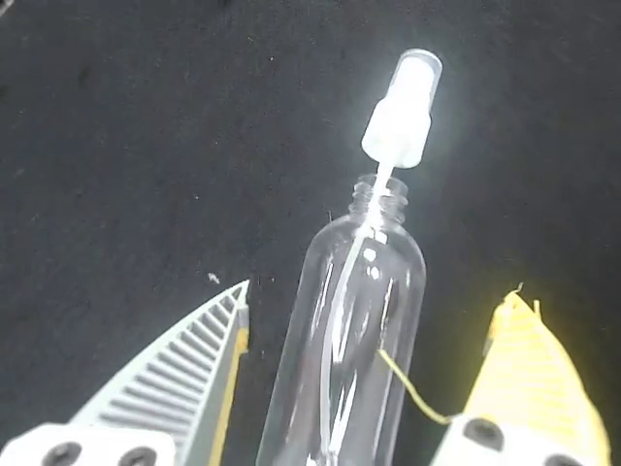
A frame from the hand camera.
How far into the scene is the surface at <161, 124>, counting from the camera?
17.9 cm
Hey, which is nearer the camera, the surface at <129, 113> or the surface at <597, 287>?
the surface at <597, 287>
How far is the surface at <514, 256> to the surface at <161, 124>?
14.3 cm
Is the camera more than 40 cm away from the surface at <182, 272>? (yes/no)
no
